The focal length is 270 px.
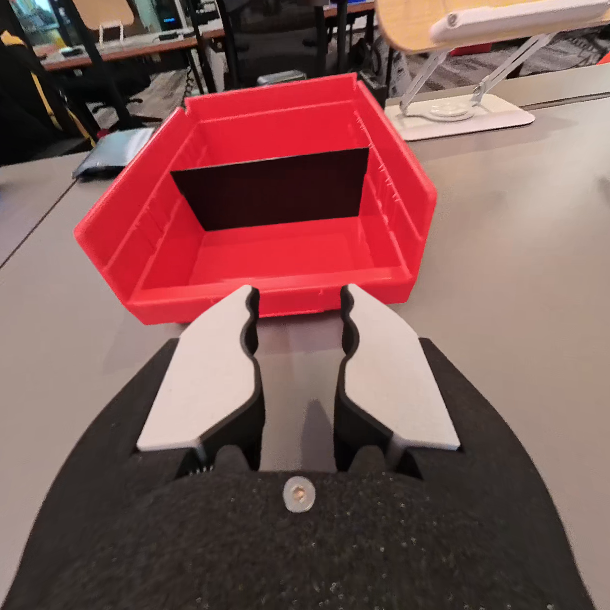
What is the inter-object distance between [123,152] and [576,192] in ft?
2.21

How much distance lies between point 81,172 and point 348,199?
0.45 meters

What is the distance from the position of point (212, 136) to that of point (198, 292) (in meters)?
0.28

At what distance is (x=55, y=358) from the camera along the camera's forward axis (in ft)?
0.76

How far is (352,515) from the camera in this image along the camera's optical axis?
0.151 feet

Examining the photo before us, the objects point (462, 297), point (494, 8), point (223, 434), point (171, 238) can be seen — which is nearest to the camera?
point (223, 434)

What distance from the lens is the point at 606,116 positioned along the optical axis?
1.375ft

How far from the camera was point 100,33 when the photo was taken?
1827 mm

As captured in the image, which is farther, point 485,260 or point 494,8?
point 494,8

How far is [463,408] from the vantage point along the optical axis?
6.9cm

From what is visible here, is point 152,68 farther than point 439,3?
Yes

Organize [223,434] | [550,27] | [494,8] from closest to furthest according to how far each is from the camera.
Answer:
[223,434]
[494,8]
[550,27]

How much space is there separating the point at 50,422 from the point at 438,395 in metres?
0.26

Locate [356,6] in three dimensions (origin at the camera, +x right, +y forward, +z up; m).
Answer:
(0.311, 1.659, 1.811)

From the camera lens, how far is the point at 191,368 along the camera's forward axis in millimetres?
80

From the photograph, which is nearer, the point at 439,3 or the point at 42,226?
the point at 439,3

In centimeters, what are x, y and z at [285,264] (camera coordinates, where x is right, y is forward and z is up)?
(-2.0, 27.3, 4.0)

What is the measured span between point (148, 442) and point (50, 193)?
621mm

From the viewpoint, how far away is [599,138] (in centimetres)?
37.9

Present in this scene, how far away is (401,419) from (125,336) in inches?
10.00

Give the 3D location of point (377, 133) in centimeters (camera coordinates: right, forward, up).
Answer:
(6.4, 23.7, 14.9)

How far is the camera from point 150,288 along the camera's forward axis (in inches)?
8.25

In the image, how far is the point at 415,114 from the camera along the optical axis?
485 mm
